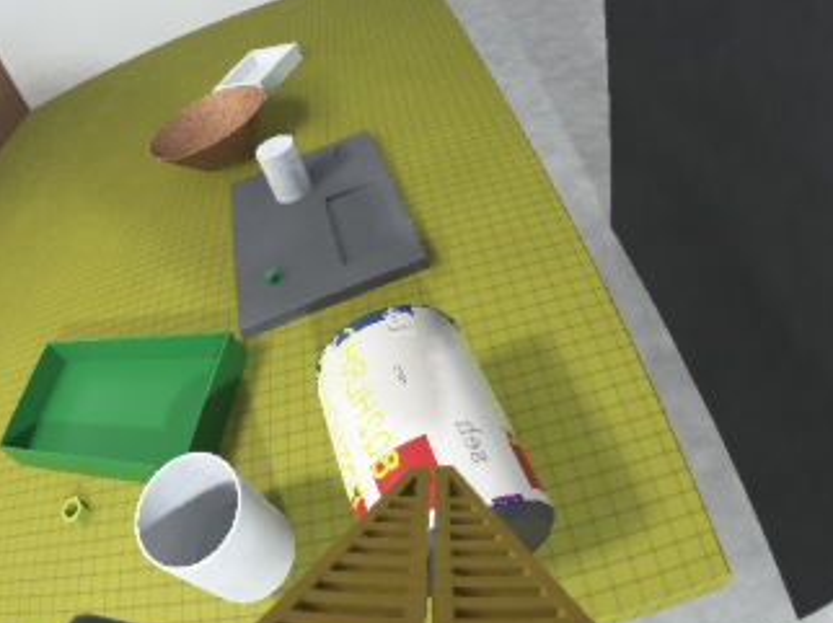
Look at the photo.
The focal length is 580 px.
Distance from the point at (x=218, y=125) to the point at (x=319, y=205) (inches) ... 8.3 inches
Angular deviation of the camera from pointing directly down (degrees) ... 43°
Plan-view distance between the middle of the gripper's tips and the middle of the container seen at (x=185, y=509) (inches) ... 5.0 inches
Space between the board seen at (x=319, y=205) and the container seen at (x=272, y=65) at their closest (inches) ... 6.7 inches
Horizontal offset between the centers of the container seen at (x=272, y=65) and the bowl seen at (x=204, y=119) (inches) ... 6.3 inches
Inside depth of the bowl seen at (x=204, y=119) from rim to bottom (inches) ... 1.6 inches
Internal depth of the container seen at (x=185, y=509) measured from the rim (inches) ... 2.0 inches
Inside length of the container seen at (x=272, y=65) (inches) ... 3.3 inches
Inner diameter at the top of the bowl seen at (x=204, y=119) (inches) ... 4.7 inches
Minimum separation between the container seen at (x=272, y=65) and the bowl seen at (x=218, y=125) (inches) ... 2.1 inches
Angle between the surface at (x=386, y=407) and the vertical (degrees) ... 80°
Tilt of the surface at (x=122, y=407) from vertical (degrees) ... 90°
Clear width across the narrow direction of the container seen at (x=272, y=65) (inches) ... 2.1 inches
